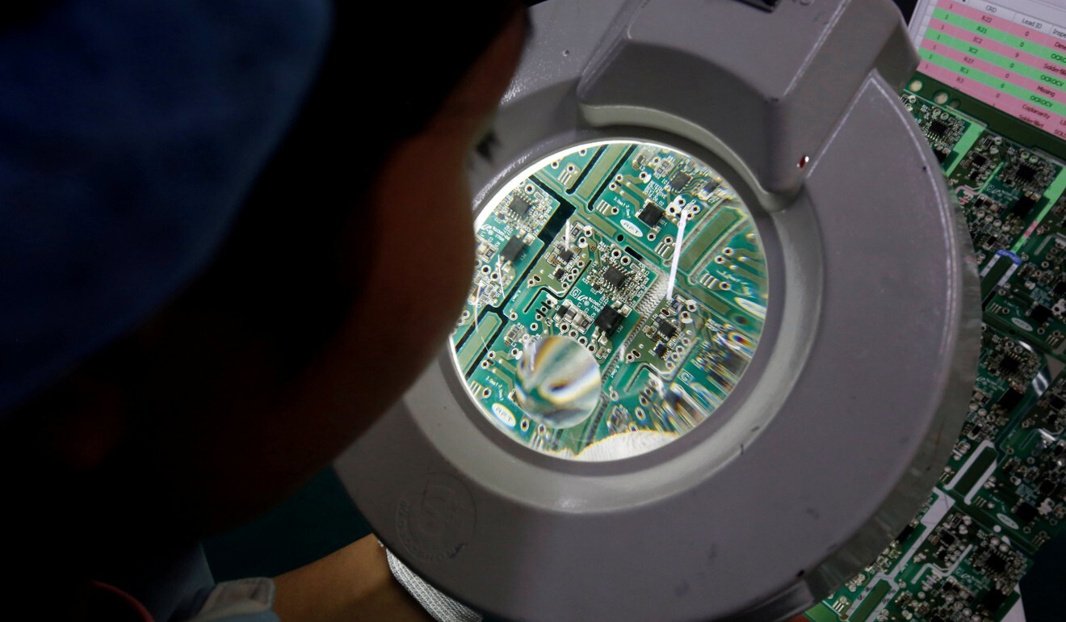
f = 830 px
- camera-nearest of point (74, 27) and the round magnifier lens: Point (74, 27)
- point (631, 313) distance from lens: 29.9 centimeters
- depth reading for point (297, 413): 22.5 centimeters
- direct distance point (883, 213)–the round magnifier lens at (609, 301): 9.6 centimeters
- dist point (297, 413) to point (631, 313): 12.7 centimeters
